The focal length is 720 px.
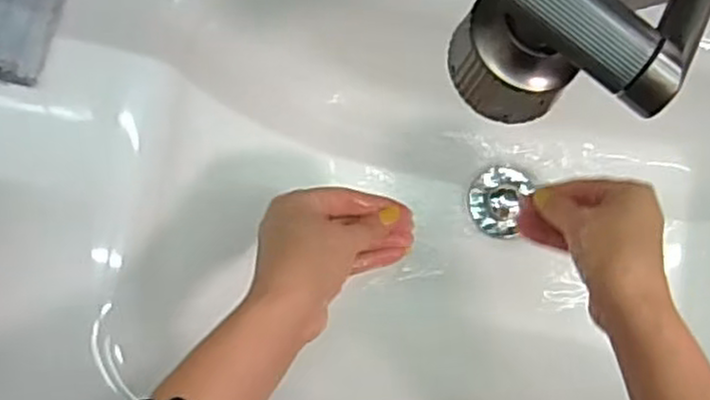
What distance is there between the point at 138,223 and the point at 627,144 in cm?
40.2

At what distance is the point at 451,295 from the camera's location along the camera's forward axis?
0.594 m

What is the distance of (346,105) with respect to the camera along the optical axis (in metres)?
0.594

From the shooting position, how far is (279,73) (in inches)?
22.08

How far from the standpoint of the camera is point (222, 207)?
55.2cm

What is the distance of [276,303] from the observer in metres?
0.397

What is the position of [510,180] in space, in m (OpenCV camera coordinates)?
(0.137, -0.016, 0.620)

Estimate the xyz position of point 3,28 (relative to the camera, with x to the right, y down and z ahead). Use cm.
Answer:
(-19.6, -9.5, 46.0)

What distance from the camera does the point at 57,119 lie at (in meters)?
0.505

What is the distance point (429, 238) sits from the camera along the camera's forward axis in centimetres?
61.1

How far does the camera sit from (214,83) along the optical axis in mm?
532

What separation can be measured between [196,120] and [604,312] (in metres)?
0.305

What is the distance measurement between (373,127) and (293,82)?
0.076 meters

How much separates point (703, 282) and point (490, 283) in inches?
7.23

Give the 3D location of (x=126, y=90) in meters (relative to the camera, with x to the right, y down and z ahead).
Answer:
(-0.145, -0.069, 0.511)

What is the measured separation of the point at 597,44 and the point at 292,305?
8.68 inches

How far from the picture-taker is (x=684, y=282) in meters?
0.584

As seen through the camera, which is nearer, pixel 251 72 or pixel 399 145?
pixel 251 72

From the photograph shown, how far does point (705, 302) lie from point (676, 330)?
24.7 centimetres
